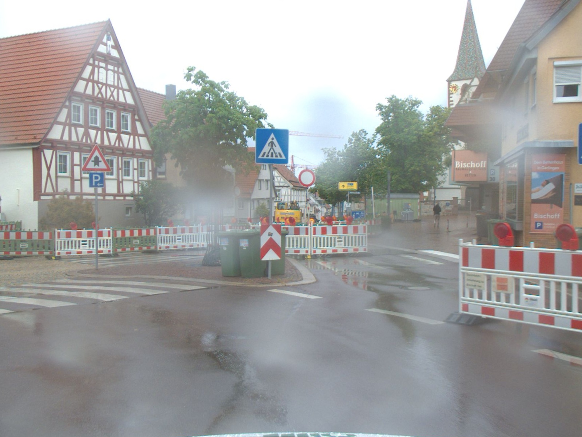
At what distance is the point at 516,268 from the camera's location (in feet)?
24.8

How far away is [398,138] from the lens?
59.3m

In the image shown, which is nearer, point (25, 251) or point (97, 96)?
point (25, 251)

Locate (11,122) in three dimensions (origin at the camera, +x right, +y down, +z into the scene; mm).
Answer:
(-15225, -4954, 31707)

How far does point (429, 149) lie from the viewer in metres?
58.9

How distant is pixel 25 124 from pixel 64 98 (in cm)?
252

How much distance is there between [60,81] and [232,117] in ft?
64.8

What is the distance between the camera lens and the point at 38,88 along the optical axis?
107 feet

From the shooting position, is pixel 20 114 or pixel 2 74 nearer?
pixel 20 114

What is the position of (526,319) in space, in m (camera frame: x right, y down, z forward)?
(2.96, 1.22, 7.47)

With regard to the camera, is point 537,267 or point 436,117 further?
point 436,117

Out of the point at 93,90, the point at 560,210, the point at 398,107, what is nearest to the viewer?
the point at 560,210

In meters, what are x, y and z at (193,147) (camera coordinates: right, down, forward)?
(-2.95, -2.04, 17.71)

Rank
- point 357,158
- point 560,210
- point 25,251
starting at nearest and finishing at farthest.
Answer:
point 560,210 → point 25,251 → point 357,158

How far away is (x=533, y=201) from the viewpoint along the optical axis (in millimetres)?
18750

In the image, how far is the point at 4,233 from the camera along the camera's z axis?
70.7 ft

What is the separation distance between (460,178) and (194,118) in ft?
65.8

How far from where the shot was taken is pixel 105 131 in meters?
33.9

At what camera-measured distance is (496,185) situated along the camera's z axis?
38043 millimetres

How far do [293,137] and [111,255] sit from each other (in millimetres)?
12823

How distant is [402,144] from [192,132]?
4475 cm

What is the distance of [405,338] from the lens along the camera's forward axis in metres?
7.13

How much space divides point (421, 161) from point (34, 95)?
124 ft
